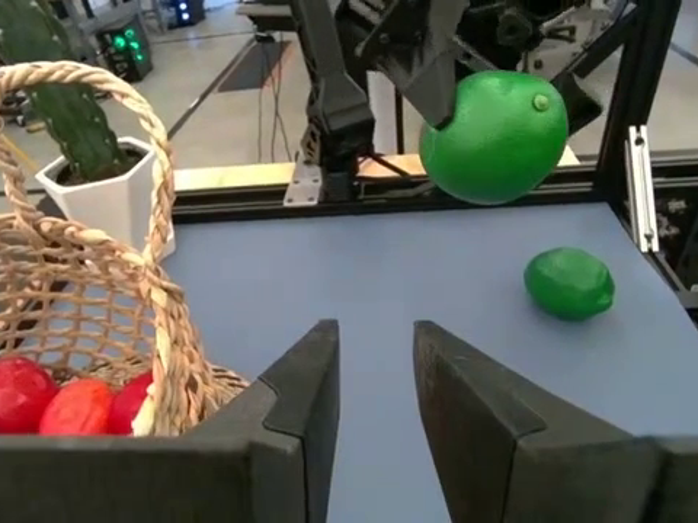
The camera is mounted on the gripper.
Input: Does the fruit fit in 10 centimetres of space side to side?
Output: yes
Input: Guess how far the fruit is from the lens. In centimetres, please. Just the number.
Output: 20.8
